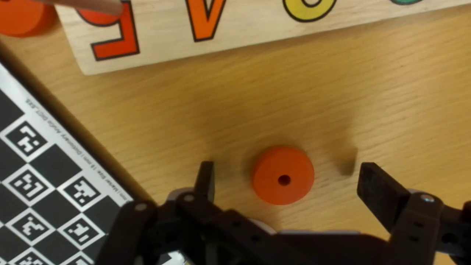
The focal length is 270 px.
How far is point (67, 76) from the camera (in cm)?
13.9
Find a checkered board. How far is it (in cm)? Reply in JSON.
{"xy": [63, 197], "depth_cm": 15.5}
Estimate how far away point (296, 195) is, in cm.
16.1
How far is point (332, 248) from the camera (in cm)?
8.9
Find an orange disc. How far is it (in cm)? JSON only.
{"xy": [283, 169], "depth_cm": 15.5}
